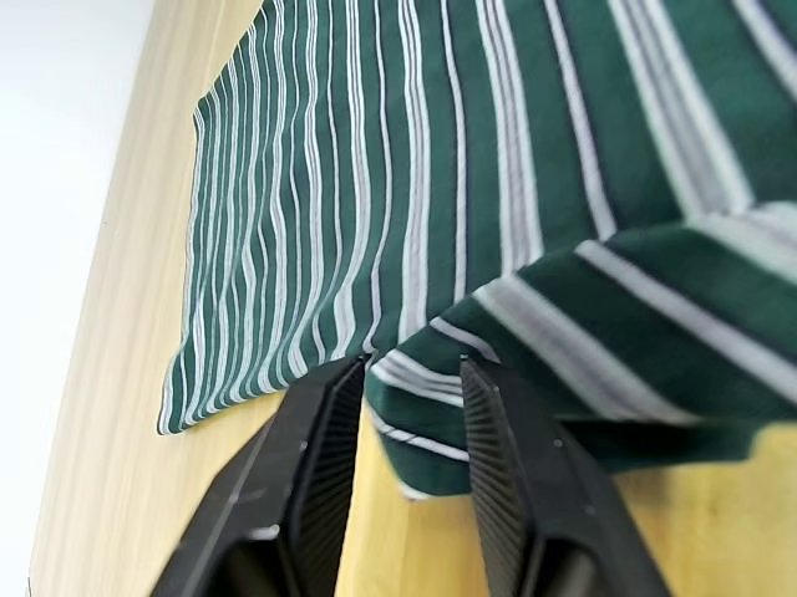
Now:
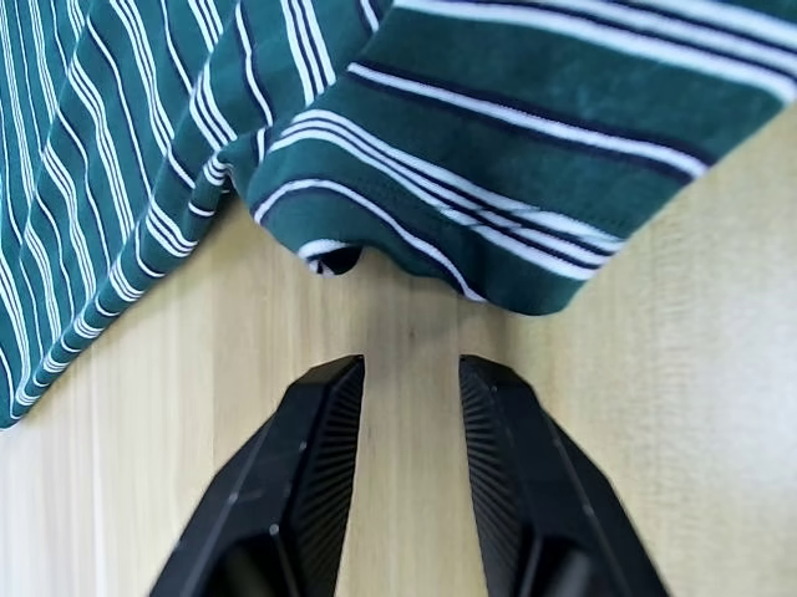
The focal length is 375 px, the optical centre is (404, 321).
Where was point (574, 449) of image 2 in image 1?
on the gripper
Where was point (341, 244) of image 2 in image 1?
moved
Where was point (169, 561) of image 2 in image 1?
on the gripper
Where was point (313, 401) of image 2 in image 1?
on the gripper
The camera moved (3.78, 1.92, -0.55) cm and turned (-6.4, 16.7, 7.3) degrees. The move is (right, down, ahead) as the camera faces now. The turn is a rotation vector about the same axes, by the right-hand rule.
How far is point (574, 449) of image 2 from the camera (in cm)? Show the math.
In image 1: it moves with the camera, so can't triangulate
Estimated depth ≈ 6.1 cm
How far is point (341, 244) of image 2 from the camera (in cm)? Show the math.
In image 1: it moved, so can't triangulate
Estimated depth ≈ 8.9 cm
